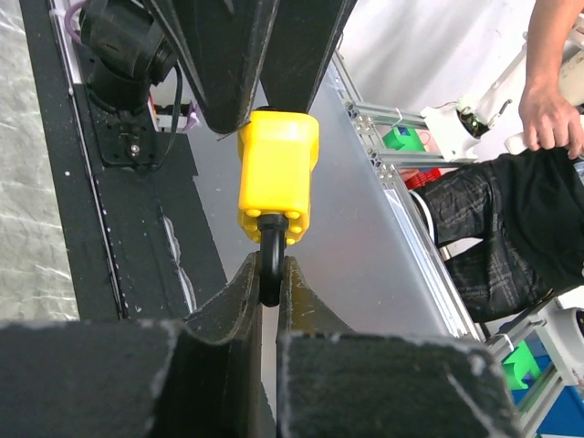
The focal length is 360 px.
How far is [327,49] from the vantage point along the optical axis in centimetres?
13.3

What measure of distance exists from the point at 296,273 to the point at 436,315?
1.923 ft

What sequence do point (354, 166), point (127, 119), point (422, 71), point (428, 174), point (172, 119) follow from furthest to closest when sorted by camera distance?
point (422, 71) → point (428, 174) → point (354, 166) → point (172, 119) → point (127, 119)

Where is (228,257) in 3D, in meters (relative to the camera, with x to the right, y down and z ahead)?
(-0.077, 0.045, 0.440)

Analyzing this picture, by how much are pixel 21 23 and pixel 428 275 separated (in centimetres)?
71.0

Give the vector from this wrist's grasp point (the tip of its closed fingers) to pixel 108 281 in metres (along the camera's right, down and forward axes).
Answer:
(-0.179, 0.043, 0.210)

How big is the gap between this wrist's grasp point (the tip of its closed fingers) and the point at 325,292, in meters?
0.37

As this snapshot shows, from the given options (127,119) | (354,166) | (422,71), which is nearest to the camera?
(127,119)

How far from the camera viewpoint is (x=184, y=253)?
0.41 metres

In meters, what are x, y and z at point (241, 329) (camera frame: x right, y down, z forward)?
(-0.010, 0.023, 0.074)

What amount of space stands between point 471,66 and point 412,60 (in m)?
0.35

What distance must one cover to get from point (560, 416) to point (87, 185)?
1993 millimetres

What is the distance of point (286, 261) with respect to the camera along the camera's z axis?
133 millimetres

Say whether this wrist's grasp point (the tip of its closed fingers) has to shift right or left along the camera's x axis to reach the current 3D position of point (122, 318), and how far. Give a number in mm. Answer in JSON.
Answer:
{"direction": "left", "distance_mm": 161}

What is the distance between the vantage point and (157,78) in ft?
1.27

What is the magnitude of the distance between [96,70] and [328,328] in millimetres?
439

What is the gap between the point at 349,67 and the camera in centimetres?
120.8

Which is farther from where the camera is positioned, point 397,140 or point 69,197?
point 397,140

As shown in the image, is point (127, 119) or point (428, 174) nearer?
point (127, 119)

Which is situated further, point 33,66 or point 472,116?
point 472,116

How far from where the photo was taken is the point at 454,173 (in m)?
0.89

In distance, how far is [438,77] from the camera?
4.848 feet

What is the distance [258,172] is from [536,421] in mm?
758

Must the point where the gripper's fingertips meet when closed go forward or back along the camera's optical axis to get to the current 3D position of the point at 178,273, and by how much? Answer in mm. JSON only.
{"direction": "forward", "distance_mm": 247}

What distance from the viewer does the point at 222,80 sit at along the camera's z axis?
0.10 metres

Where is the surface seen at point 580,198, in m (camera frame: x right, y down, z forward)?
(0.639, -0.050, 0.778)

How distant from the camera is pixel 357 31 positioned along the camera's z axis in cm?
106.6
